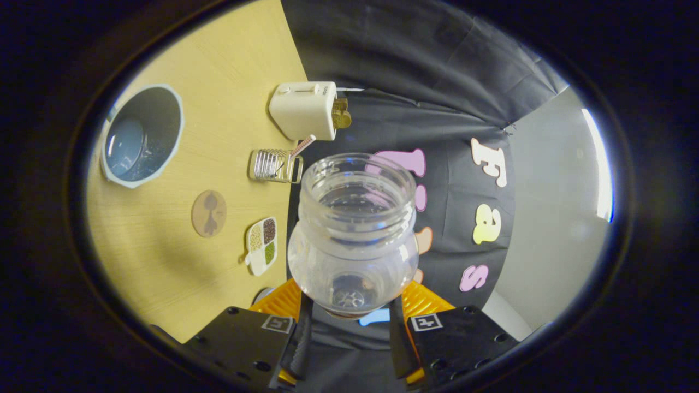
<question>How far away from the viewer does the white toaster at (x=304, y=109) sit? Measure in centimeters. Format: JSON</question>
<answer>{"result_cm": 35.6}</answer>
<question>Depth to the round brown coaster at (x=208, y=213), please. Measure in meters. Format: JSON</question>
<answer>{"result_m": 0.221}</answer>
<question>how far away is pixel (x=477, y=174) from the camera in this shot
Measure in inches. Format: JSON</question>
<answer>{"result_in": 32.5}</answer>
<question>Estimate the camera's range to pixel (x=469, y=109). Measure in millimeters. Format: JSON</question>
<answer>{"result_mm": 804}</answer>
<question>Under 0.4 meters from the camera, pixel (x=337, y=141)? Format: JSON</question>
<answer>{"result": false}</answer>
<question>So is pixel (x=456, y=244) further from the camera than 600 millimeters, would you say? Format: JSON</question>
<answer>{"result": true}</answer>
